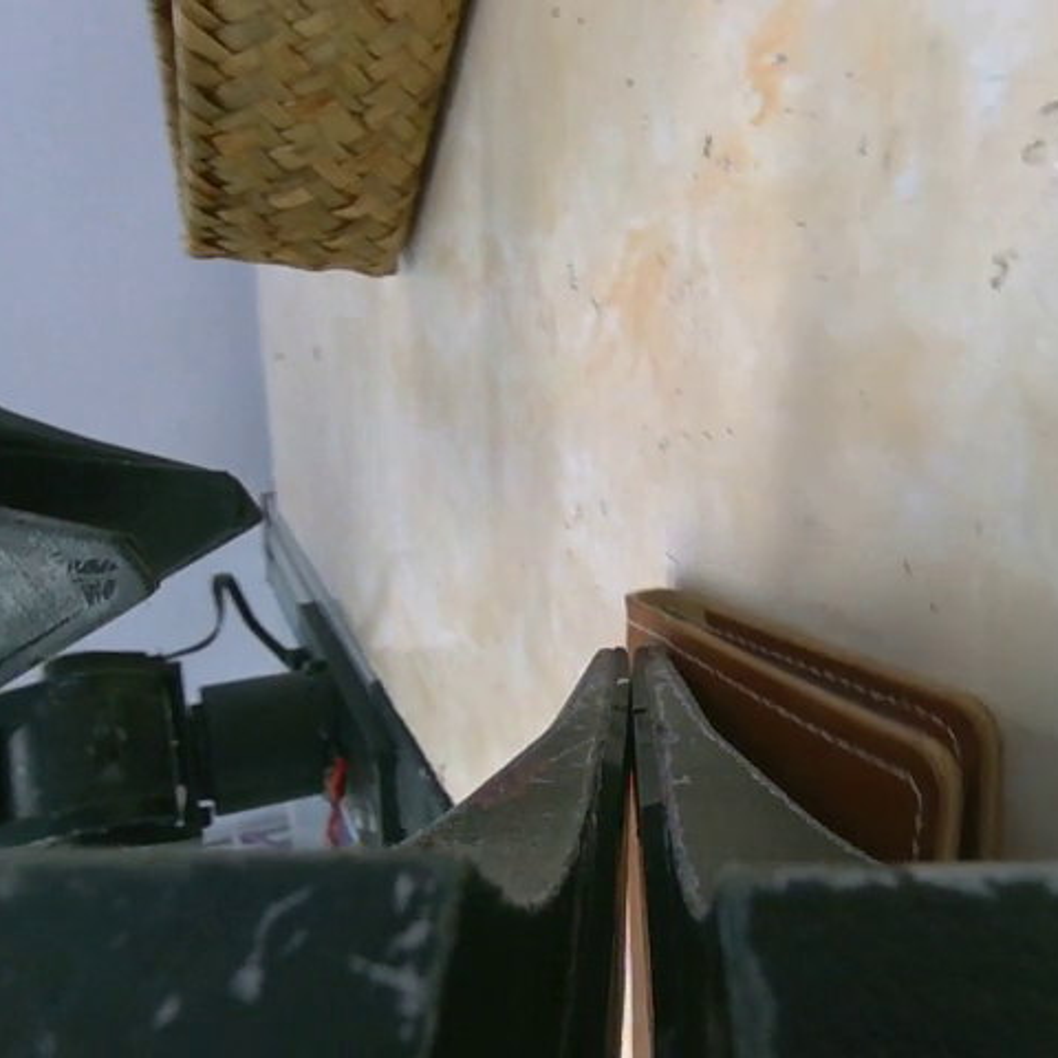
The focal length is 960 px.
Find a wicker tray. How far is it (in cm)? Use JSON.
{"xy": [305, 78], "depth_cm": 21.5}
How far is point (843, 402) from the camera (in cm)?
12.2
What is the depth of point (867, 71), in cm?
11.1
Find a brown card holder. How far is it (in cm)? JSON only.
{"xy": [876, 743], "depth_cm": 11.1}
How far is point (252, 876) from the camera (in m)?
0.033
